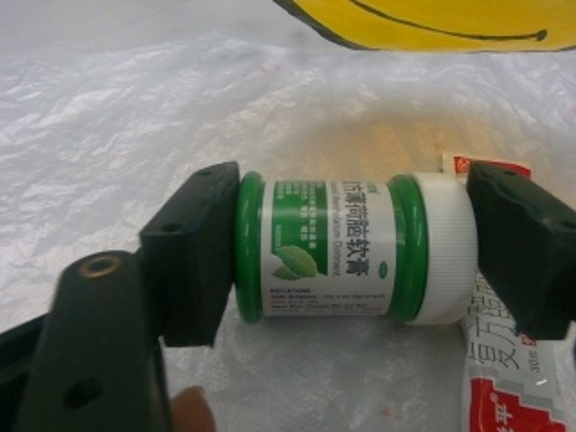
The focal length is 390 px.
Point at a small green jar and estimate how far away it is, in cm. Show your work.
Pixel: (355, 247)
Endpoints: (236, 248), (476, 248)
Size in the image = 476 - 236 = 240 px
Physical size ~ 5.0 cm
Distance from the camera = focal length * physical size / size in the image = 390 * 5.0 / 240 = 8.1 cm
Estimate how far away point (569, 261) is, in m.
0.069
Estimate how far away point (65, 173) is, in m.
0.129
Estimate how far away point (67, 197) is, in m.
0.124
